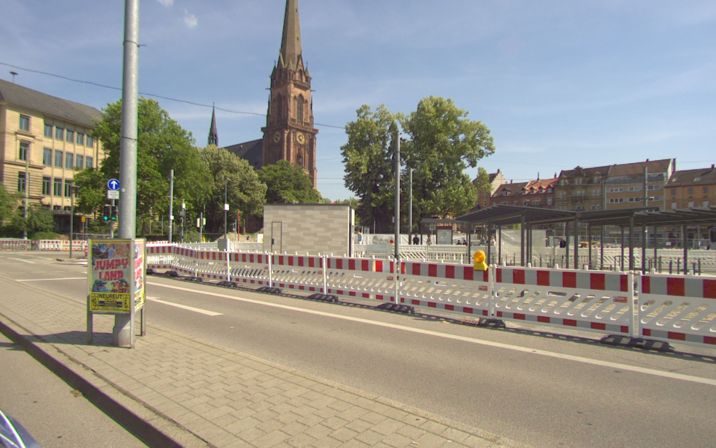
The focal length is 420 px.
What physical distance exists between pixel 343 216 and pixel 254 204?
56565 millimetres

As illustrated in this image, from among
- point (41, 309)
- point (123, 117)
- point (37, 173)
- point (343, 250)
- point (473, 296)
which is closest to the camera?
point (123, 117)

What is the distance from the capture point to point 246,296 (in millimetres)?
11171

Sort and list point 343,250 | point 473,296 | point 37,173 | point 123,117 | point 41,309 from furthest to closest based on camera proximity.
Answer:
point 37,173 → point 343,250 → point 473,296 → point 41,309 → point 123,117

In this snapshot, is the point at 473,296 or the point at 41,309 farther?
the point at 473,296

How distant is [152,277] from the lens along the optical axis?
16.3 m

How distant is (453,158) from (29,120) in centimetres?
6146

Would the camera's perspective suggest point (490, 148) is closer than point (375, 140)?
Yes

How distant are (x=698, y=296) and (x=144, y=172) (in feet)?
195

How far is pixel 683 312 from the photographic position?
34.0ft

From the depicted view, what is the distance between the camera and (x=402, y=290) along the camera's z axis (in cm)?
1233

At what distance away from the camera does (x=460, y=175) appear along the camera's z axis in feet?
191

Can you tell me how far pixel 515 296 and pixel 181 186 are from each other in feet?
179

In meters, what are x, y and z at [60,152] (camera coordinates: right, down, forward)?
(-47.47, -11.07, 65.68)

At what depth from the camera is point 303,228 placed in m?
17.7

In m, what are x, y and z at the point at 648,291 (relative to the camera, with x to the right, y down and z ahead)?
(4.25, 0.96, 6.25)

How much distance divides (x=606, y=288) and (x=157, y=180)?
60091 mm

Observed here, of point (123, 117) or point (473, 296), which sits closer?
point (123, 117)

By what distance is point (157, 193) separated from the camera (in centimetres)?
5483

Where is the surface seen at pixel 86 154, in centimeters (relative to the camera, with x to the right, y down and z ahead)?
(-4615, -1145, 6997)

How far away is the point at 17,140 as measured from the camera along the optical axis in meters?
58.6

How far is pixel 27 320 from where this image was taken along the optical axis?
253 inches

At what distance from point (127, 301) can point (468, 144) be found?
51884mm
